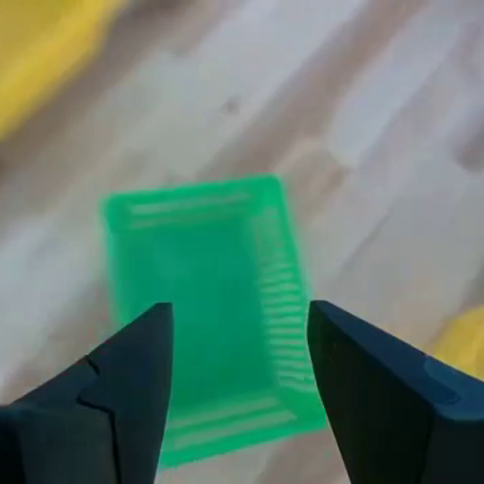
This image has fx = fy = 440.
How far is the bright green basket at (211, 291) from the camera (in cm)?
28.1
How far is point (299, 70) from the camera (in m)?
0.353
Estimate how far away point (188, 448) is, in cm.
26.8
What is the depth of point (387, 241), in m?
0.343
